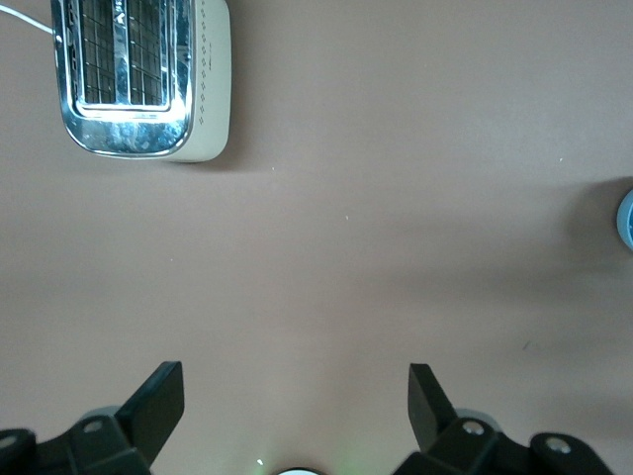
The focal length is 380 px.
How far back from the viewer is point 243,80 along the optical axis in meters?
0.576

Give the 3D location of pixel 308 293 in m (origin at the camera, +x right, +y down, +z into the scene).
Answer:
(-0.019, 0.084, 0.622)

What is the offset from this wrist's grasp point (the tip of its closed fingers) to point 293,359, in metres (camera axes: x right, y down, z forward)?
(-0.034, 0.135, 0.476)

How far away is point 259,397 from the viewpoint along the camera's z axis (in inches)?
25.70

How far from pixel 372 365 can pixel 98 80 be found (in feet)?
1.848

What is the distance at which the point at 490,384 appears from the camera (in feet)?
2.076

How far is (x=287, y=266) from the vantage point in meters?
0.617

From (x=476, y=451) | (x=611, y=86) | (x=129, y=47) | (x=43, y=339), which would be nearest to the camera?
(x=476, y=451)

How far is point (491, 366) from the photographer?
628 millimetres

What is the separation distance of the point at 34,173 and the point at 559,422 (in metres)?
0.955

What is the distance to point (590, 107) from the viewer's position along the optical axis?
0.562 m

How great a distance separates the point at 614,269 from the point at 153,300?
2.432 ft

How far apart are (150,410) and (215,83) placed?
46.3cm

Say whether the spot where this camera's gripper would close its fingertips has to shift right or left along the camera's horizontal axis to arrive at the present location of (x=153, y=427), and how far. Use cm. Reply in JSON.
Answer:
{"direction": "left", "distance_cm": 4.5}

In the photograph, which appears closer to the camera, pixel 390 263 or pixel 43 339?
pixel 390 263

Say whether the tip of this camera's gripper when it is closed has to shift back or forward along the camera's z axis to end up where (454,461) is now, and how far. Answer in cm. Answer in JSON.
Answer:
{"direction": "back", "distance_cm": 7.1}

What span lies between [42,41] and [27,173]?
0.669 ft

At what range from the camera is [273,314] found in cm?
63.0

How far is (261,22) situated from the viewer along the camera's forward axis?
56.2cm

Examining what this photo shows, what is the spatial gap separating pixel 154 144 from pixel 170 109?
46 millimetres

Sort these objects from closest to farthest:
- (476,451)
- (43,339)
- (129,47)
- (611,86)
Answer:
(476,451) → (129,47) → (611,86) → (43,339)

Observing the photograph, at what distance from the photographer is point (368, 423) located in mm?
652

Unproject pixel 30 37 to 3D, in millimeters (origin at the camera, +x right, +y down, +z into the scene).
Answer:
(-439, -310, 579)

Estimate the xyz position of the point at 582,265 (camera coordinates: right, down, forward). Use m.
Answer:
(0.412, 0.038, 0.597)

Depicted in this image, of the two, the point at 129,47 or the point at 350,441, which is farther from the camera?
the point at 350,441

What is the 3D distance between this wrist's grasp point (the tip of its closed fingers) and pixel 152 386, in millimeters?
59
